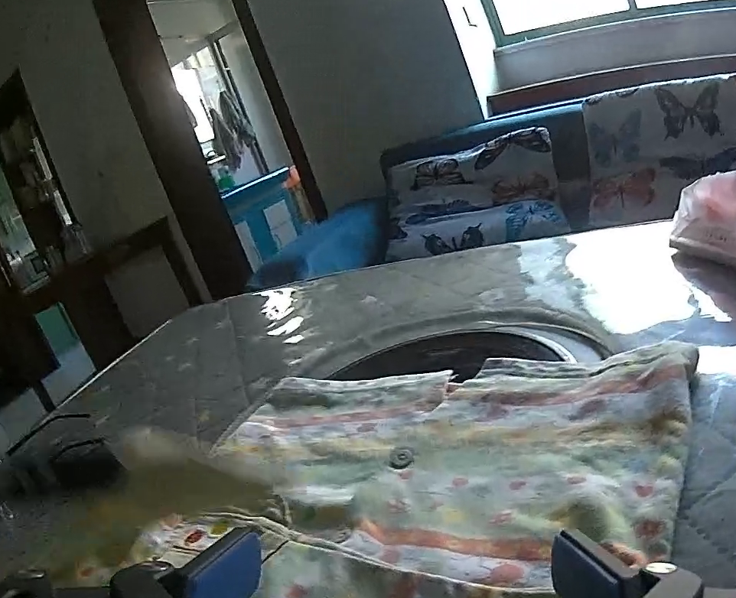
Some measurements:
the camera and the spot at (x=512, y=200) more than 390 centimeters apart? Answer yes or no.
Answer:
no
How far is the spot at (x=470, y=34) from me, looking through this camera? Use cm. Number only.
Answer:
217.0
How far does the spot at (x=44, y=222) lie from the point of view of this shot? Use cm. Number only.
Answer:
344.2
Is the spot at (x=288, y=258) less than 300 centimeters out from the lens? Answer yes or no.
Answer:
yes
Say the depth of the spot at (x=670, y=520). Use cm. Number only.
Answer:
20.4
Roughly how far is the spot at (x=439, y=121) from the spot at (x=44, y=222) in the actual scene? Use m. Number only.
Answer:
2.785
